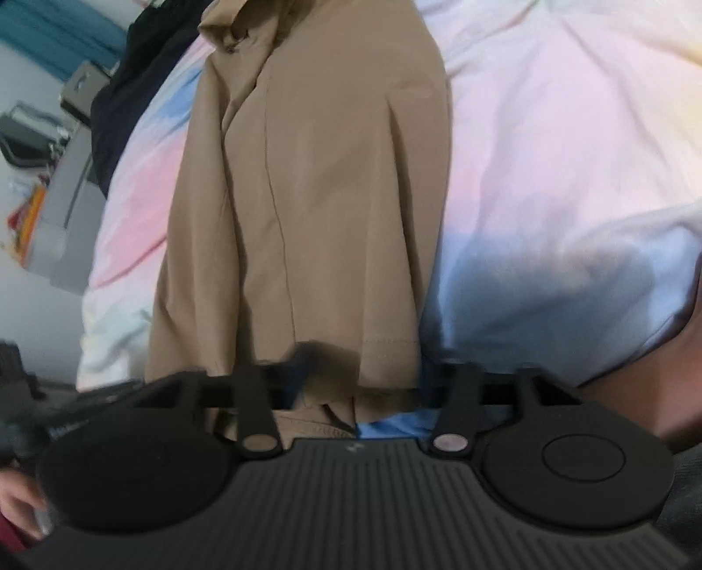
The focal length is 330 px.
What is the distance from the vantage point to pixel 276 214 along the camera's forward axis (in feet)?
0.696

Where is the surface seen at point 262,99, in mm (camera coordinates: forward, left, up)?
(247, 81, 150)

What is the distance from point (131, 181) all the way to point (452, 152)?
1.499 ft

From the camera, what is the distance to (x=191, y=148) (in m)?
0.268

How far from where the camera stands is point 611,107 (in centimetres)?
12.5

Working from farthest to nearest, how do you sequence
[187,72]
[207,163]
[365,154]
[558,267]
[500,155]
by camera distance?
[187,72], [207,163], [365,154], [500,155], [558,267]

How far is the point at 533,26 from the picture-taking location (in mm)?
158

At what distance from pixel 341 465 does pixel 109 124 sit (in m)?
0.721

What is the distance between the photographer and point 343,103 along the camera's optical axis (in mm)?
202

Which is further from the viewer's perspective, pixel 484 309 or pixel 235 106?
pixel 235 106

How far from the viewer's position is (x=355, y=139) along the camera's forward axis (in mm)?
190

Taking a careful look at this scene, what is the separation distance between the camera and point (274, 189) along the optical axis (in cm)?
21.6

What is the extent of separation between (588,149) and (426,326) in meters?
0.129

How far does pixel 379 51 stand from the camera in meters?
0.202

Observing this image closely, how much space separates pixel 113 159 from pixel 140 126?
0.114 meters

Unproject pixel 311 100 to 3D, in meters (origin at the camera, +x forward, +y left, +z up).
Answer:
(0.217, 0.034, 0.127)

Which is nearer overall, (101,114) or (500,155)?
(500,155)

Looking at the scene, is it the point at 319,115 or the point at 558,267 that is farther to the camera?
the point at 319,115

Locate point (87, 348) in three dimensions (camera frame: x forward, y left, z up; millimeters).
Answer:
(333, 377, -108)

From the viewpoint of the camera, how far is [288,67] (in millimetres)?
244

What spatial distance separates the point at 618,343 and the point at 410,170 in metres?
0.142

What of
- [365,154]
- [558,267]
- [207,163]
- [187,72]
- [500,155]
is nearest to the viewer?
[558,267]

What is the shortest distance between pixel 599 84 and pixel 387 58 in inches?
5.78
